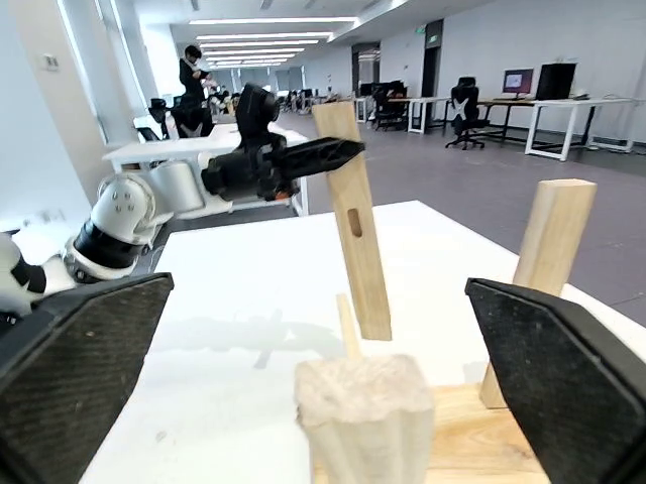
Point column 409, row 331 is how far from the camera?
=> It's 16.7 inches away.
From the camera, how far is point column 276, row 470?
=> 10.9 inches or so.
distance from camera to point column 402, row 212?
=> Depth: 32.5 inches.
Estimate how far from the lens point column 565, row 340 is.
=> 2.4 inches or so.
